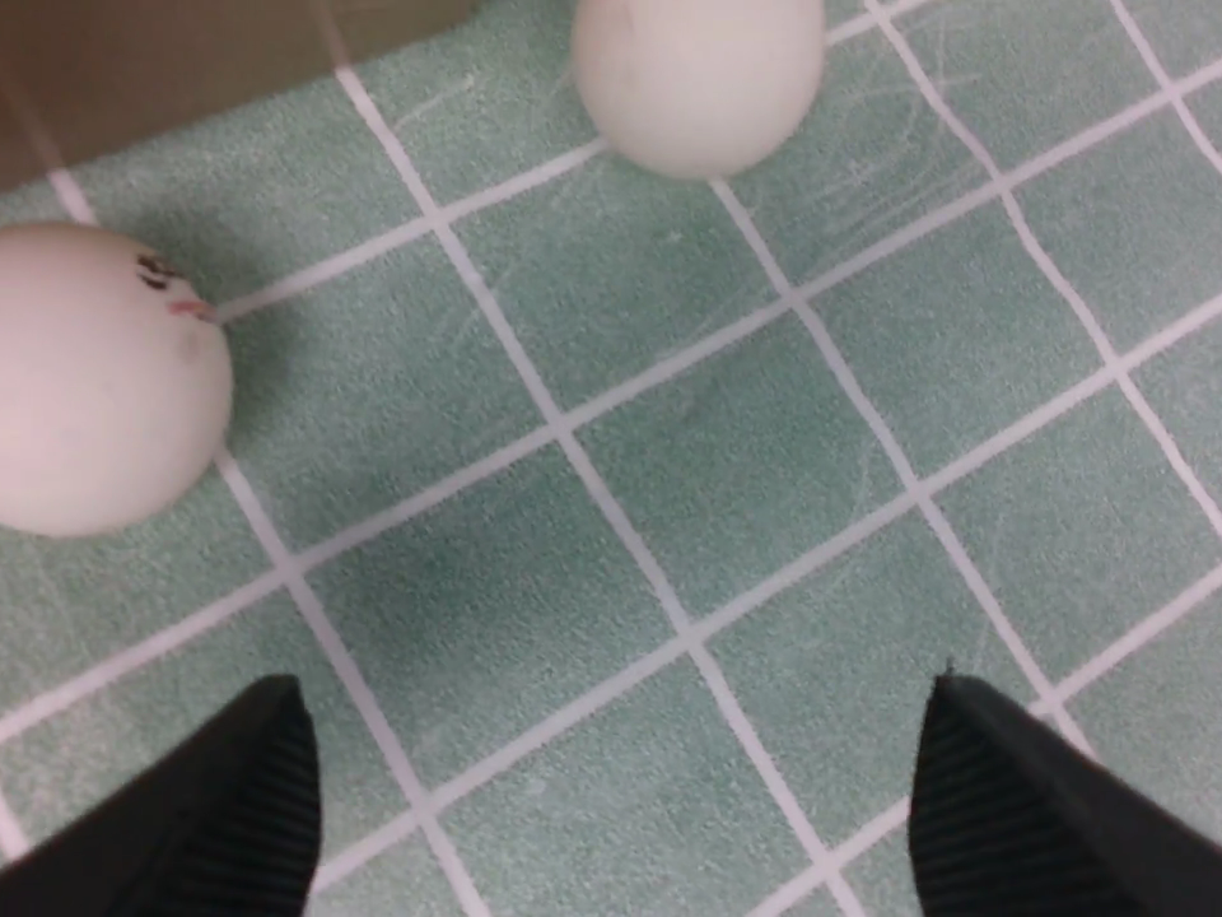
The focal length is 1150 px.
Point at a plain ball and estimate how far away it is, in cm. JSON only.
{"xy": [700, 78], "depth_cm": 17.1}
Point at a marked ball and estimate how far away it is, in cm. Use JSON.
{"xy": [59, 378], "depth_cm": 13.3}
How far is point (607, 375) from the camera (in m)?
0.186
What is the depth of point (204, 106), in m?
0.176
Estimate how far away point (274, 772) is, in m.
0.103
